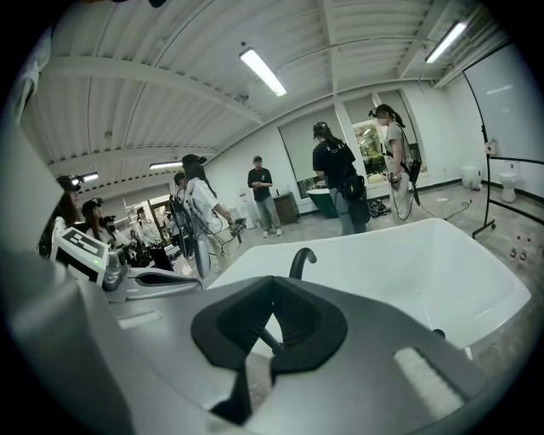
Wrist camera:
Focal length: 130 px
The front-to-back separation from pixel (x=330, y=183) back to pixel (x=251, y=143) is 205 cm.
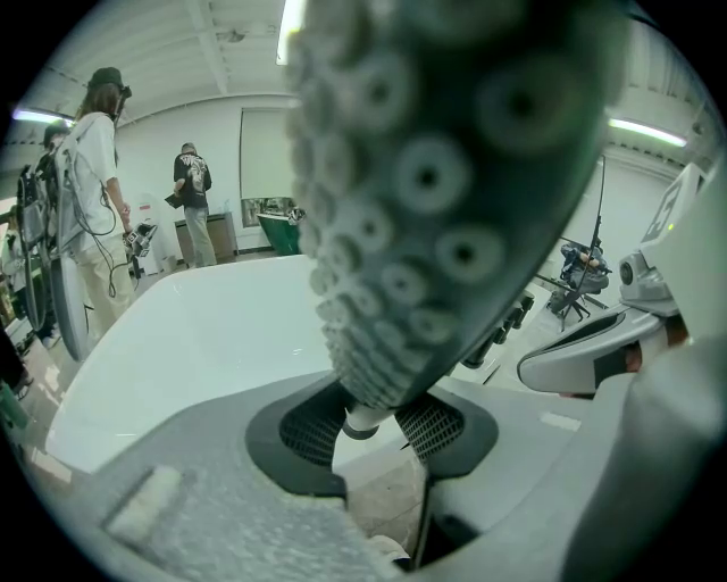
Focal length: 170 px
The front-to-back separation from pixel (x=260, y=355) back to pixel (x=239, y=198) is 161 cm.
